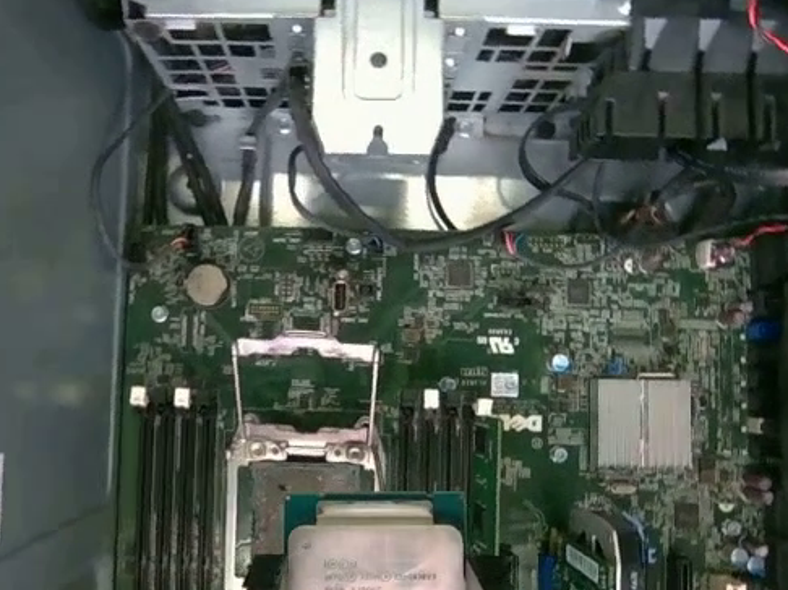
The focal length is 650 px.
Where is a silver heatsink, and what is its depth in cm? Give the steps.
Position in the image: (639, 422)
Edge pixels: (592, 423), (691, 423)
Apparent size = 691 - 592 = 99 px
Real size ≈ 4.7 cm
Depth = focal length × real size / apparent size = 650 × 4.7 / 99 = 30.9 cm
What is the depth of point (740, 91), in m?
0.243
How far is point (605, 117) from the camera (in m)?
0.243
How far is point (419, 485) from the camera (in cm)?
30.6
